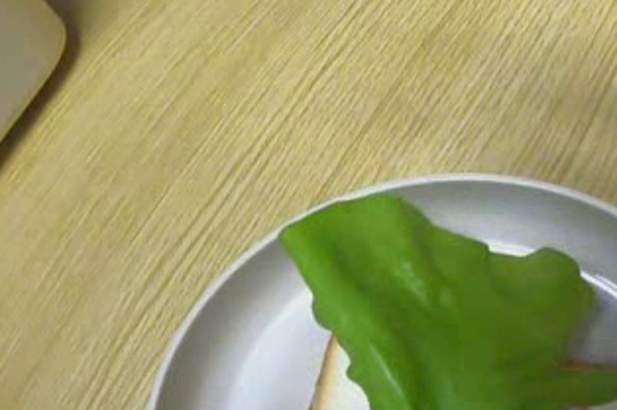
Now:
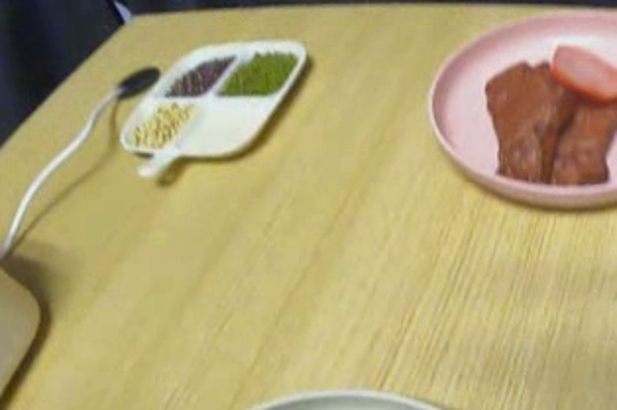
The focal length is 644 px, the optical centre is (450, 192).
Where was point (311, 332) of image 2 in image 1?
[459, 90]
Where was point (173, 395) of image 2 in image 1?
[241, 158]
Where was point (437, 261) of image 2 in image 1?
out of view
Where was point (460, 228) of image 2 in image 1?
out of view
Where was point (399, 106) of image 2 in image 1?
out of view
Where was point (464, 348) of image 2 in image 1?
out of view
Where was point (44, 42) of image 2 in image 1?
out of view
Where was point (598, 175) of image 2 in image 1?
out of view
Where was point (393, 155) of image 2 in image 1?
out of view
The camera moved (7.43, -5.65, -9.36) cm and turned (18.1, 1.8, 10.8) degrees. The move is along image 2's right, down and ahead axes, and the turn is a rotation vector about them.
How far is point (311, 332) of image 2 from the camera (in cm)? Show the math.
Match in image 1: (459, 90)
Lens distortion: too large to triangulate
Estimated depth ≈ 35.8 cm
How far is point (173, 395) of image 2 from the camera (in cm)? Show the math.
Match in image 1: (241, 158)
Lens distortion: too large to triangulate
Estimated depth ≈ 33.9 cm
